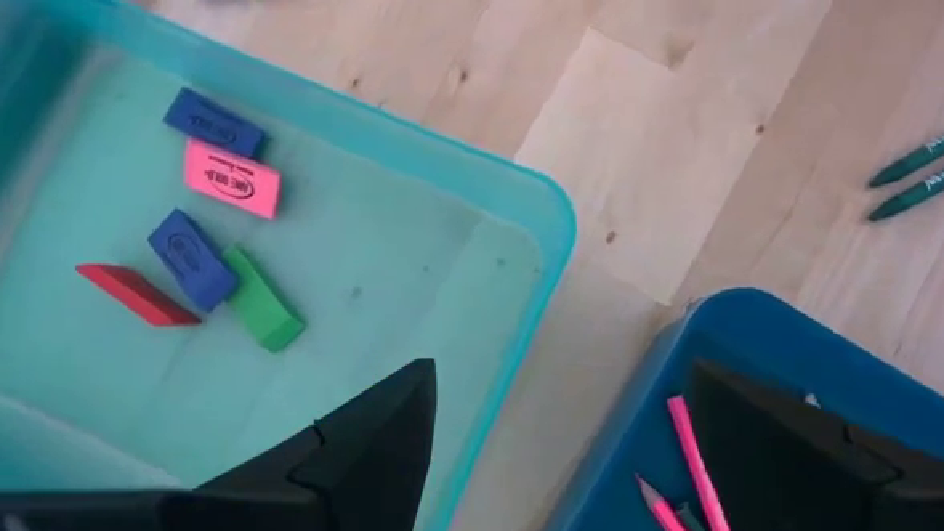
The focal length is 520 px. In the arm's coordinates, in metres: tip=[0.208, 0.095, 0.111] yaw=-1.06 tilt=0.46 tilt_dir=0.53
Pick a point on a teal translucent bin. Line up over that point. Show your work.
Teal translucent bin: pixel (537, 241)
Where the gripper would land: (542, 366)
Offset right in the image ≈ -0.002 m
Offset up in the image ≈ 0.055 m
Image right, in the arm's axes = (cos(yaw), sin(yaw)) = (cos(-1.06), sin(-1.06)) = (0.489, -0.872)
Image up, in the arm's axes = (-sin(yaw), cos(yaw)) = (0.872, 0.489)
Move = offset right × image right + offset up × image up = -0.002 × (0.489, -0.872) + 0.055 × (0.872, 0.489) = (0.047, 0.029) m
Goal = tip + move = (0.208, 0.095) + (0.047, 0.029) = (0.255, 0.124) m
Distance to move = √(0.047² + 0.029²) = 0.055 m
Lined up before moving (within 0.02 m)? 0.055 ≥ 0.02, so no
